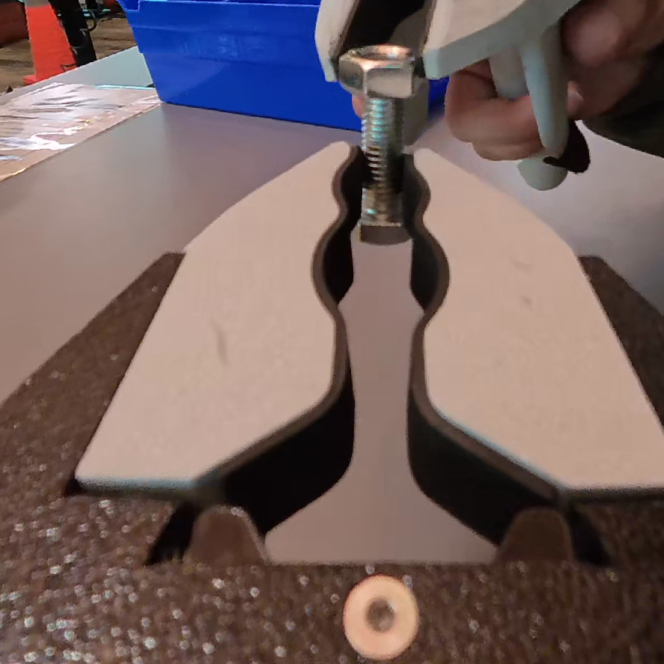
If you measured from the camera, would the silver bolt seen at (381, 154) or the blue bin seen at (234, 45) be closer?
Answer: The silver bolt, by the look of it.
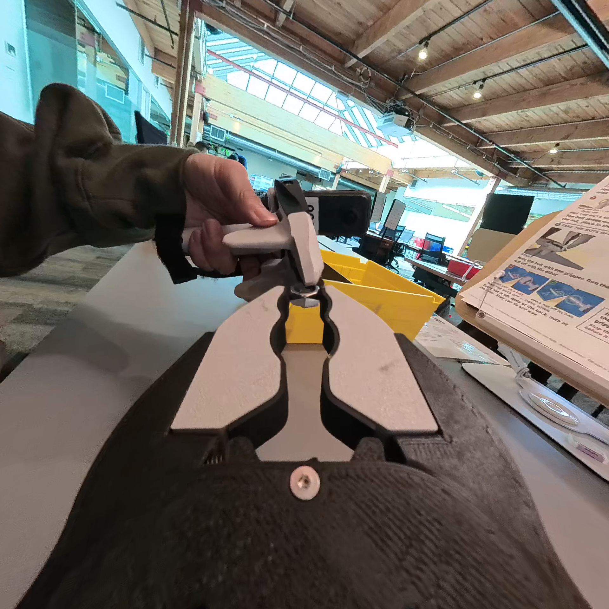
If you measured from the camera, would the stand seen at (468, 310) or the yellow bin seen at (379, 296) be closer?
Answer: The yellow bin, by the look of it.
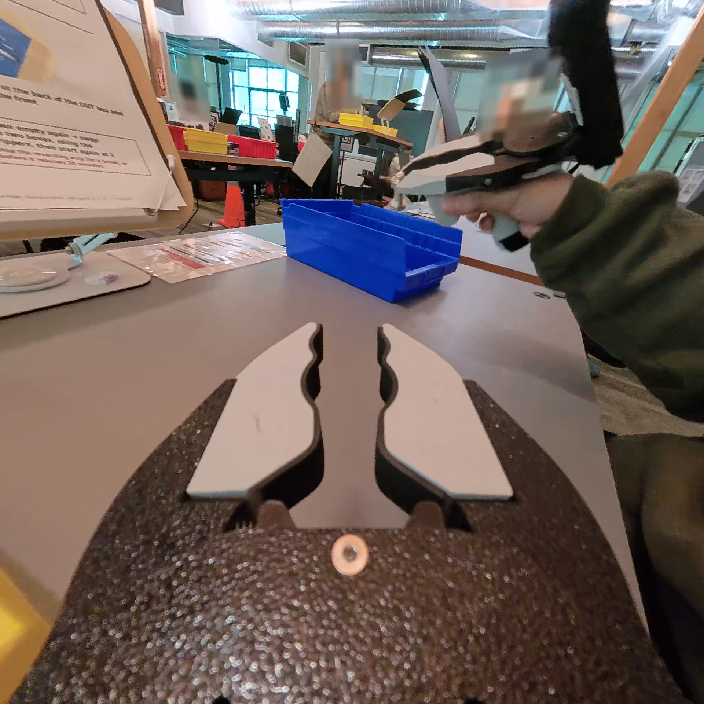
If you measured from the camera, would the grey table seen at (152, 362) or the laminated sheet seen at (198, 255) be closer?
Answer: The grey table, by the look of it.
